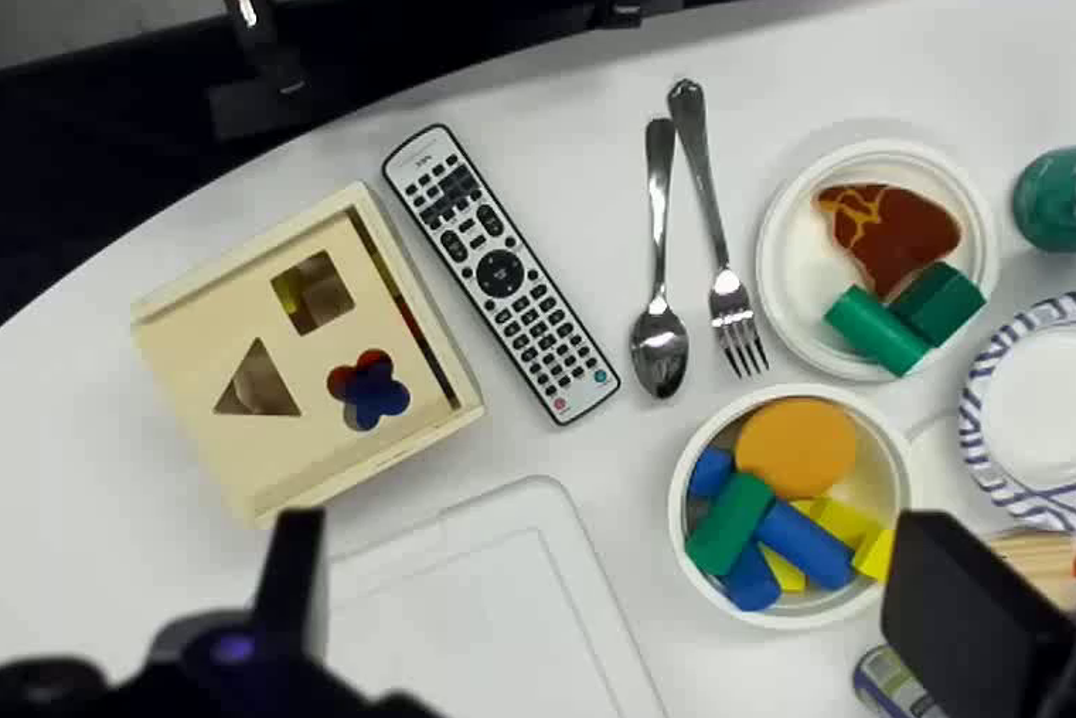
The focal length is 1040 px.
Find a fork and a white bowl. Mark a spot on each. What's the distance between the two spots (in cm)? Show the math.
Fork: at (732, 316), depth: about 67.6 cm
White bowl: at (877, 486), depth: about 68.4 cm
Gap across the image: about 14.8 cm
Depth gap = 68.4 - 67.6 = 0.8 cm
Straight-line distance = sqrt(gap across the image^2 + depth gap^2) = sqrt(14.8^2 + 0.8^2) = 14.8 cm
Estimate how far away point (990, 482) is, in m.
0.68
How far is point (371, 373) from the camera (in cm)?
56.4
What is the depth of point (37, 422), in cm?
70.8
